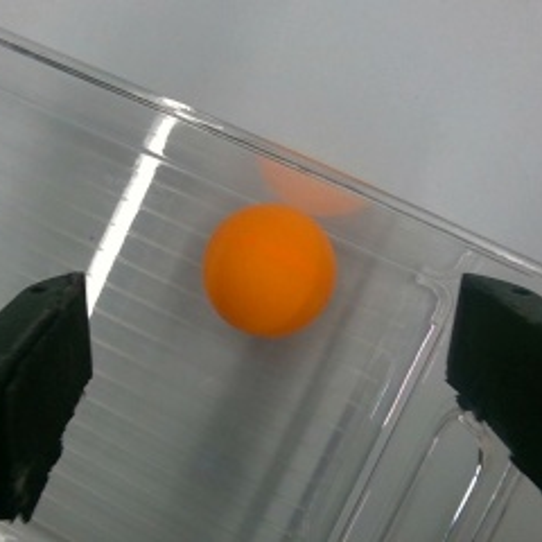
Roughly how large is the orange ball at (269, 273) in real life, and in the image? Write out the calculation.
Actual span ≈ 3.8 cm
Endpoints: (269, 204), (269, 337)
Span in pixels = 337 − 204 = 133 px
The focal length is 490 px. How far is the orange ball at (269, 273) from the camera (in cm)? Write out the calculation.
Distance from the camera = focal length × actual span ÷ span in pixels = 490 × 3.8 ÷ 133 = 14.0 cm
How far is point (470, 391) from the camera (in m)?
0.092
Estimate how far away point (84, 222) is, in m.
0.181
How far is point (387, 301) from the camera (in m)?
0.167
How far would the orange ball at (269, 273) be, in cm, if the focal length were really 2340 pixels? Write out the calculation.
Distance from the camera = focal length × actual span ÷ span in pixels = 2340 × 3.8 ÷ 133 = 66.9 cm
